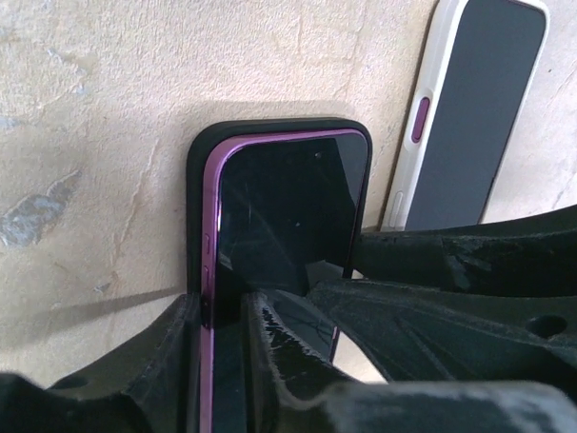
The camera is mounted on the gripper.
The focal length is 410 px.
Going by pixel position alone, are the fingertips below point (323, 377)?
No.
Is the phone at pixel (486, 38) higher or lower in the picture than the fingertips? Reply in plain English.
The phone at pixel (486, 38) is higher in the picture.
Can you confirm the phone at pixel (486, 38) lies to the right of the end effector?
Yes.
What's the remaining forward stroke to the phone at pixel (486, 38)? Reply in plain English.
The phone at pixel (486, 38) is 9.2 centimetres ahead.
